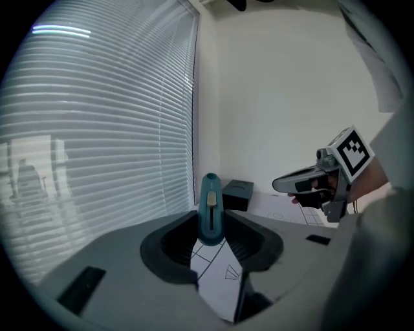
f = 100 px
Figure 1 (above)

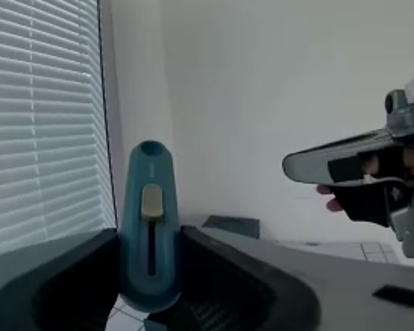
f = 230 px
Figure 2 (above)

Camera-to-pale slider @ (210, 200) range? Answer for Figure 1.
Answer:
I'd say 4.5 inches.
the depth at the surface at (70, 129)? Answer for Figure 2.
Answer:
Around 14.7 inches.
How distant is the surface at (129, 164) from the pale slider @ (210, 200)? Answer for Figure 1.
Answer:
Approximately 10.9 inches.
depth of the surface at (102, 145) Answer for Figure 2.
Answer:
It's roughly 17.5 inches from the lens.
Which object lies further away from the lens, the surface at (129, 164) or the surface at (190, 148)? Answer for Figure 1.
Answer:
The more distant is the surface at (190, 148).
